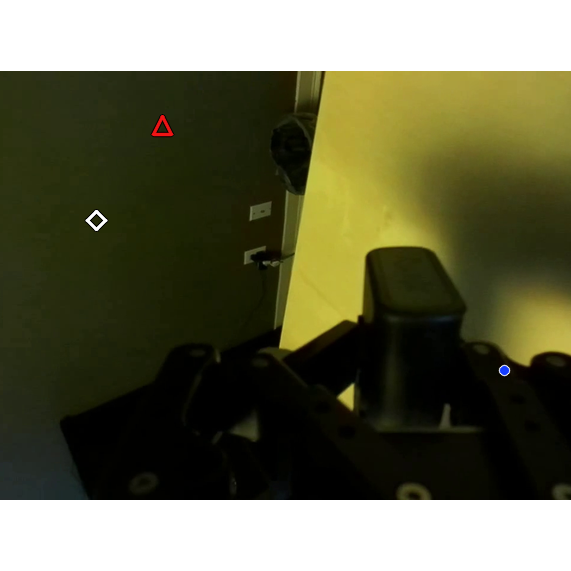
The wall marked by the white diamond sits 1.53 meters from the camera.
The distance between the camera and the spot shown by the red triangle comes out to 1.50 meters.
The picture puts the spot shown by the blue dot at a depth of 0.12 meters.
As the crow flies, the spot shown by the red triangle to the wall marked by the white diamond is 0.40 meters.
